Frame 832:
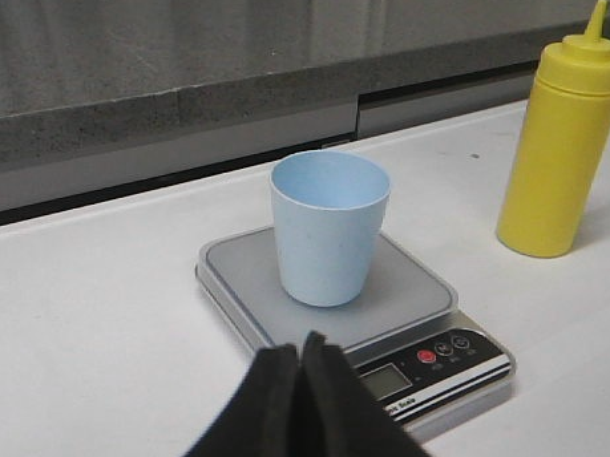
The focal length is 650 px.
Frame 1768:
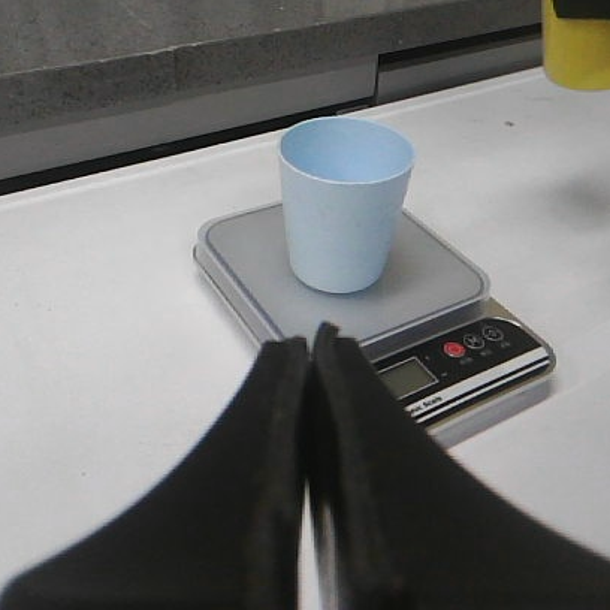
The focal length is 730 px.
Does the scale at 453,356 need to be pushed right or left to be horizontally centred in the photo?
Left

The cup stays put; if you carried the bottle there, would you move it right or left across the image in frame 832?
Left

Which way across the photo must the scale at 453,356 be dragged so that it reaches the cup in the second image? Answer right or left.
Left

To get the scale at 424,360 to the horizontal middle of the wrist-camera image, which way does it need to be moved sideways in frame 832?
Left

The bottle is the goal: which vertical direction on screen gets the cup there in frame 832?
Up

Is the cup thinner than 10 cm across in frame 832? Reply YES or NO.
YES

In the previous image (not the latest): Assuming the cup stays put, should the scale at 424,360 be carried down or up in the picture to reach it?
Up

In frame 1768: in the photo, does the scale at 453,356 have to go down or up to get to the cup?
Up

